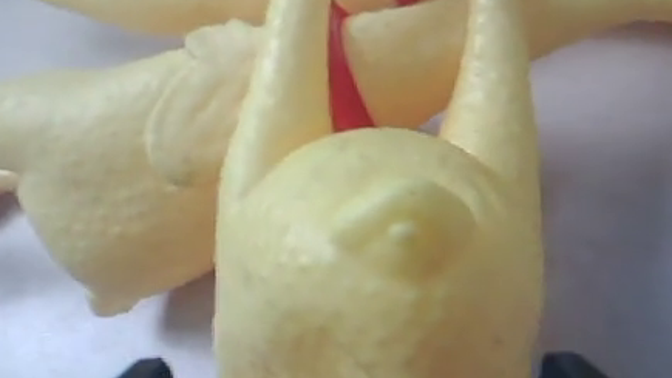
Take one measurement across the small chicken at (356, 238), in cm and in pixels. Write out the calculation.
Real span ~ 7.6 cm
Endpoints: (218, 236), (541, 241)
Span in the image = sqrt((541 - 218)**2 + (241 - 236)**2) = 323 px
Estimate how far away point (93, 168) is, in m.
0.23
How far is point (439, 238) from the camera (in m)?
0.15
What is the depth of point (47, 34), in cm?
37.5
